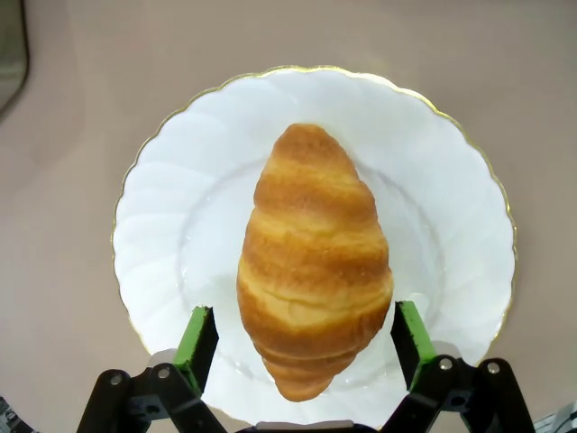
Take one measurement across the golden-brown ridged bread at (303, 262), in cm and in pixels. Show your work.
True span ≈ 6.2 cm
Endpoints: (238, 272), (387, 250)
Apparent span = sqrt((387 - 238)^2 + (272 - 250)^2) = 151 px
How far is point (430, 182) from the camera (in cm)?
13.1
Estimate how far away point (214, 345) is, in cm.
13.9
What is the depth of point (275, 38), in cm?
13.4
